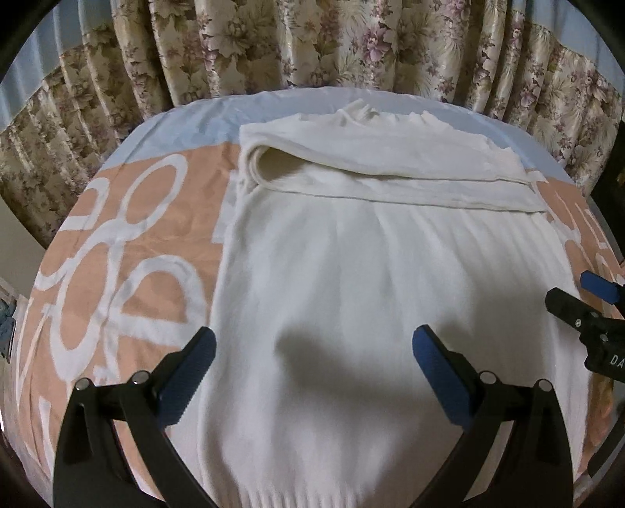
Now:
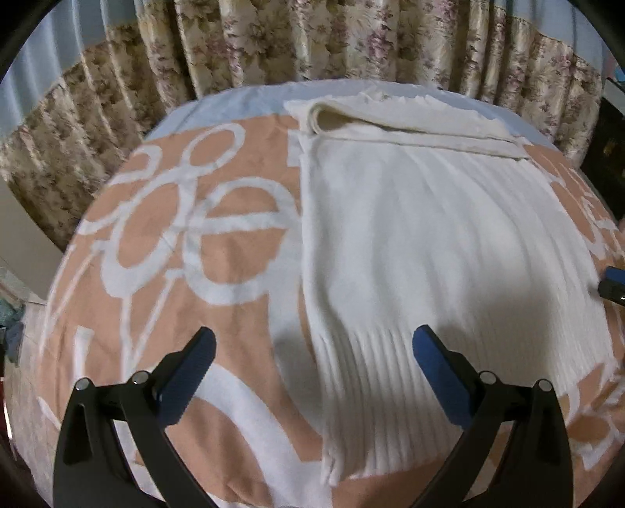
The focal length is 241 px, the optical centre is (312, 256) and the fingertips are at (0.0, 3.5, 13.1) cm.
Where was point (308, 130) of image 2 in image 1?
[248, 179]
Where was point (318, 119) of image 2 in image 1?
[259, 165]
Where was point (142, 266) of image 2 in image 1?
[76, 352]
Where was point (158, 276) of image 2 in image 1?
[88, 370]
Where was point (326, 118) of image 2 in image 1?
[271, 161]
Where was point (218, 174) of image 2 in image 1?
[143, 242]
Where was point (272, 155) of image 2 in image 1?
[201, 217]
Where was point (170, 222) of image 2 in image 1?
[97, 303]
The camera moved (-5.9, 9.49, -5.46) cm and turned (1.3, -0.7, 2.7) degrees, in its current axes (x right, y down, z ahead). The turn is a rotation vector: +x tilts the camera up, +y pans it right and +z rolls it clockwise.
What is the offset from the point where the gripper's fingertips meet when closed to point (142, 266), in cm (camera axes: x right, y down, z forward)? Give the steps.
In image 1: (76, 352)
Lens distortion: too large to triangulate
Estimated depth ≈ 18.4 cm
Right of the camera ≈ -15.9 cm
Down from the camera ≈ 0.9 cm
Offset = (right, down, depth) - fingertips = (-15.9, 0.9, 18.4) - (0.0, 3.5, 13.1) = (-15.9, -2.6, 5.3) cm
Would closing now pinch that exact spot? no
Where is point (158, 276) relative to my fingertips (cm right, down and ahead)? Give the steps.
In image 1: (88, 370)
Lens distortion: too large to triangulate
Estimated depth ≈ 17.7 cm
Right of the camera ≈ -13.4 cm
Down from the camera ≈ 1.7 cm
Offset = (right, down, depth) - fingertips = (-13.4, 1.7, 17.7) - (0.0, 3.5, 13.1) = (-13.4, -1.8, 4.6) cm
Would closing now pinch that exact spot? no
